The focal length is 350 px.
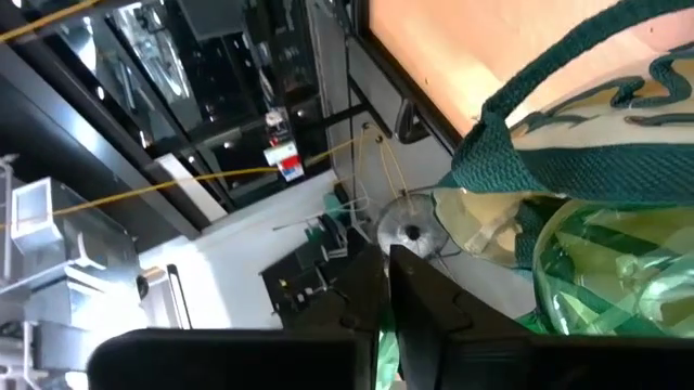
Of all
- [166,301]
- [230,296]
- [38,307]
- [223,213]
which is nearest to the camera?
[38,307]

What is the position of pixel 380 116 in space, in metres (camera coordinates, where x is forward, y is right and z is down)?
(2.832, 0.240, -0.662)

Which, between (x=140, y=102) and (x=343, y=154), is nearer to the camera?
(x=140, y=102)

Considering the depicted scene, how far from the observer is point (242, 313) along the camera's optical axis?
4370 mm

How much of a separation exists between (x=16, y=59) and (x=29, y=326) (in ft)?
5.833

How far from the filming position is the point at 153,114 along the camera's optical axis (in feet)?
11.533

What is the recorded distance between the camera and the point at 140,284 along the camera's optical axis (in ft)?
12.897

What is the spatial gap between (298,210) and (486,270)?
314.3 centimetres

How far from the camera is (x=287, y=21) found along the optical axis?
270.3 centimetres

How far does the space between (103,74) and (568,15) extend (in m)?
3.641

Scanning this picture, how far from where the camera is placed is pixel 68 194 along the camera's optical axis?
306.6 centimetres

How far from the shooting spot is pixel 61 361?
93.28 inches

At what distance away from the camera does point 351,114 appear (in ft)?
9.903

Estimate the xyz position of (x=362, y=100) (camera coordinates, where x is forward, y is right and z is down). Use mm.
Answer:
(3037, 108, -851)

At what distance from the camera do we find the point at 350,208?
4.854 metres

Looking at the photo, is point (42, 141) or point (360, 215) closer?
point (42, 141)

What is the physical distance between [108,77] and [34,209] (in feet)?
4.012

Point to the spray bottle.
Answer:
[607,270]
